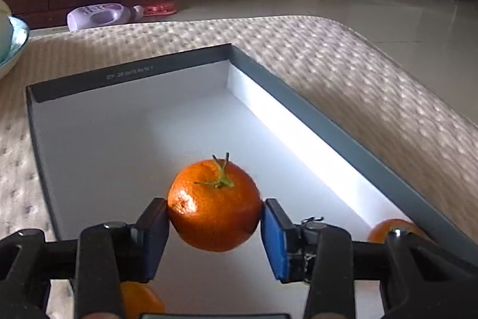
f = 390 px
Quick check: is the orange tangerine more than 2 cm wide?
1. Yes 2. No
1

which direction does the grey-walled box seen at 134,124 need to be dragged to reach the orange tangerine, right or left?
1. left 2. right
2

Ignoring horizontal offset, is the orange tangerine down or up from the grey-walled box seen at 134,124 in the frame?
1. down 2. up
1

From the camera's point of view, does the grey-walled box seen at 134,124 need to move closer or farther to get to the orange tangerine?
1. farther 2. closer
2

